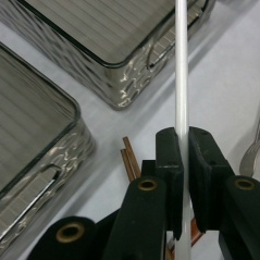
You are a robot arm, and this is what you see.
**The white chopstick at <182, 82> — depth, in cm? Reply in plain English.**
The white chopstick at <182, 82> lies at roughly 9.2 cm from the camera.

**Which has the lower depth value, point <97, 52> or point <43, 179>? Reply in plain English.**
Checking point <97, 52> against point <43, 179>, the one with less depth is point <43, 179>.

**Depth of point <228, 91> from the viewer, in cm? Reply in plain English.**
The depth of point <228, 91> is 22.0 cm.

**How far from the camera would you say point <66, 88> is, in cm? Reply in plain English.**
Point <66, 88> is at a depth of 22.3 cm.

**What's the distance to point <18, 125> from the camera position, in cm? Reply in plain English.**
The range from the camera to point <18, 125> is 21.1 cm.

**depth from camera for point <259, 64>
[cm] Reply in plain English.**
The range from the camera to point <259, 64> is 22.9 cm.

